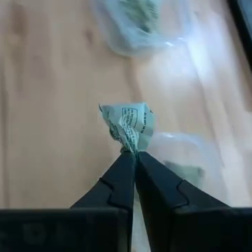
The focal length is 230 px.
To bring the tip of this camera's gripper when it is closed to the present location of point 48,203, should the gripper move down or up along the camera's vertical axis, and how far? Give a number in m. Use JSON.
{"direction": "down", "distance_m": 0.039}

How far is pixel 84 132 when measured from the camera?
0.643 feet

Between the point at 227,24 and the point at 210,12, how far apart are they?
40 millimetres

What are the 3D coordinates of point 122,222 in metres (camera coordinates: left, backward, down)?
(0.001, -0.039, 0.017)

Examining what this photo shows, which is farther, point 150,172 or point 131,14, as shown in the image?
point 131,14

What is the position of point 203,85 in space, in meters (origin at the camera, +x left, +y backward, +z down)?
(-0.100, -0.298, -0.052)

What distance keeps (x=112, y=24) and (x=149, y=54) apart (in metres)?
0.054

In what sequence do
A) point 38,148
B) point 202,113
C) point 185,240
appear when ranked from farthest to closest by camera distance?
point 202,113, point 38,148, point 185,240

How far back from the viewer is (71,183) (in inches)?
6.99

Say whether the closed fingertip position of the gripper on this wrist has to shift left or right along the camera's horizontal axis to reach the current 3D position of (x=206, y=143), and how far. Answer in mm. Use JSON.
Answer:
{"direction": "right", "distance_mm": 87}

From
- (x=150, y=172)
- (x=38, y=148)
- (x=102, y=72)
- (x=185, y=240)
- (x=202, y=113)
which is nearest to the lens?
(x=185, y=240)

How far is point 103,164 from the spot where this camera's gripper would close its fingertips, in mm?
92

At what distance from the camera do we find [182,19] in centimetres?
32.0

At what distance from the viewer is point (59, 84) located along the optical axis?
7.78 inches

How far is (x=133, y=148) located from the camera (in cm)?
10.9

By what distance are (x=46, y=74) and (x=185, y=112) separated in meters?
0.157

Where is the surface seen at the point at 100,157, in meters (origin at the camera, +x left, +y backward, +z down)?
(0.022, -0.196, 0.027)

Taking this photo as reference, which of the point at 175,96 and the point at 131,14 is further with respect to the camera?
the point at 175,96

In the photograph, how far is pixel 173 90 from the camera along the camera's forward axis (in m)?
0.268

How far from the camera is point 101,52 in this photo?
23.2 centimetres

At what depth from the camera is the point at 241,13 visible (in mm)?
386

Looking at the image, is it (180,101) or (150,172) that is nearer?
(150,172)

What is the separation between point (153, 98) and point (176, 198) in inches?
7.53

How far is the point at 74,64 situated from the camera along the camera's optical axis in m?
0.211

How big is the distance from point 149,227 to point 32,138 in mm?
123

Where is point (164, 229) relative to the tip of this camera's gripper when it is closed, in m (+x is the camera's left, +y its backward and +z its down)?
(-0.004, 0.042, 0.013)

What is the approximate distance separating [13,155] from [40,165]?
0.020 metres
